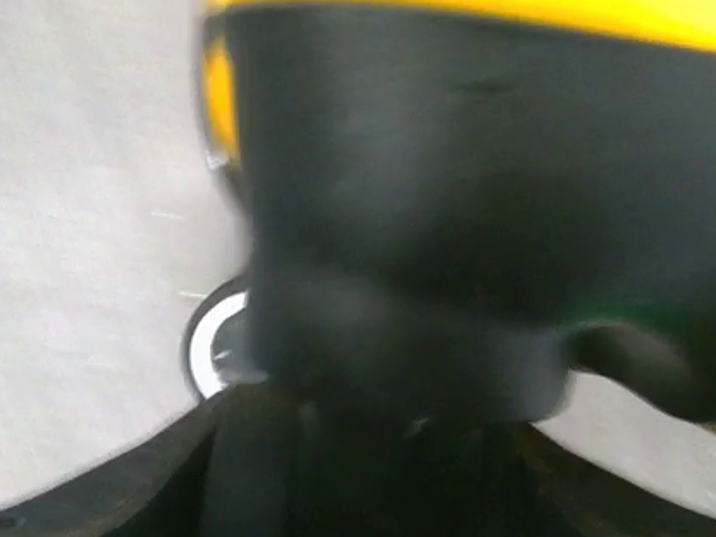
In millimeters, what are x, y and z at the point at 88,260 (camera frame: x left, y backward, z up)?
(110, -277, 3)

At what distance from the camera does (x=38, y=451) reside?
0.951ft

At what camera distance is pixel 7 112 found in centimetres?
26.2

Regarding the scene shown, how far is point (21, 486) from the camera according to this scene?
29.2cm

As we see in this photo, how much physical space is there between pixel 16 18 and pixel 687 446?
346mm

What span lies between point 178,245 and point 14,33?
100 mm

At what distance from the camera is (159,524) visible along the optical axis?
83 mm

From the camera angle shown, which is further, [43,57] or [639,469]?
[639,469]

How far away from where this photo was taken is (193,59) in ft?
0.87

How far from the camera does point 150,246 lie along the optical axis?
0.912ft

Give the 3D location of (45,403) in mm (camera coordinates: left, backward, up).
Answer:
(133, -286, -58)

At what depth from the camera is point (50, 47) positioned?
0.26 m

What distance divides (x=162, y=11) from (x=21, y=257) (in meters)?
0.11

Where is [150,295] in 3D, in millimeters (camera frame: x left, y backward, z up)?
(86, -282, -11)

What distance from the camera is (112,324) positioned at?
283mm

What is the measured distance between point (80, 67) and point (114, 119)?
2.3cm

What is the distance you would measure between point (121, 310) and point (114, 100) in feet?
0.28

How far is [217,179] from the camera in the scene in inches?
10.83

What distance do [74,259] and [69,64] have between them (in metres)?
0.08
